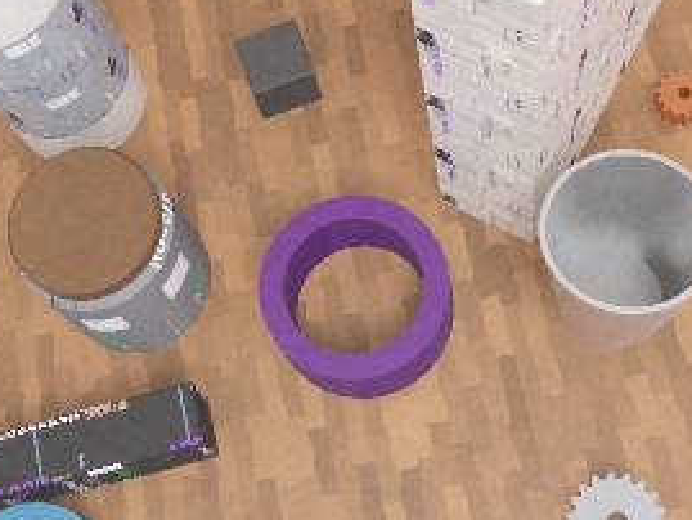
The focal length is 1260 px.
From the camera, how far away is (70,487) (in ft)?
2.291

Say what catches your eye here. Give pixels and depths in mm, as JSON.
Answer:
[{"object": "cube", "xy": [279, 68], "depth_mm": 739}, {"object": "jar", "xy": [109, 250], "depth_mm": 631}]

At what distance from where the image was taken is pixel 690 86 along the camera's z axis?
0.730 meters

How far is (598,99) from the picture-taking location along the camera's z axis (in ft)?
2.325

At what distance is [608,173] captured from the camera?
0.633 m

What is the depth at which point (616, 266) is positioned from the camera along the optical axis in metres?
0.714

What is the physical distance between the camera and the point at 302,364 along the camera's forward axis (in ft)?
2.206

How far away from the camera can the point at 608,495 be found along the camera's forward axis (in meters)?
0.669

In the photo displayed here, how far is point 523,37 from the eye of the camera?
0.497 meters
